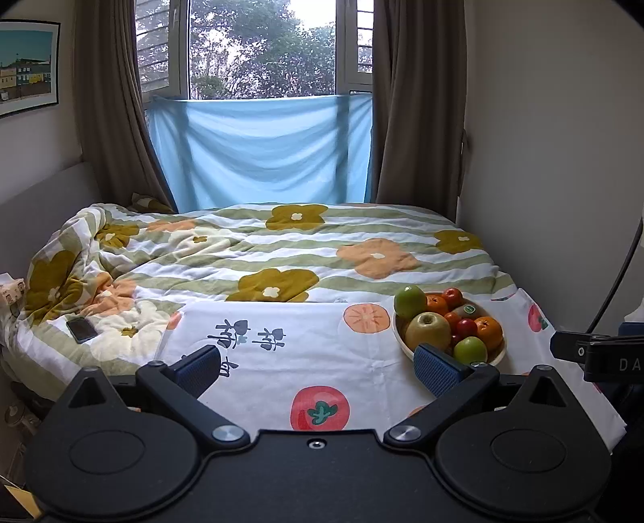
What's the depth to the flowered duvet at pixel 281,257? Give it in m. approx. 1.067 m
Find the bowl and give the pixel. 499,351
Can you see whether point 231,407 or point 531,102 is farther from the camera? point 531,102
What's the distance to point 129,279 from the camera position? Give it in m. approx. 0.962 m
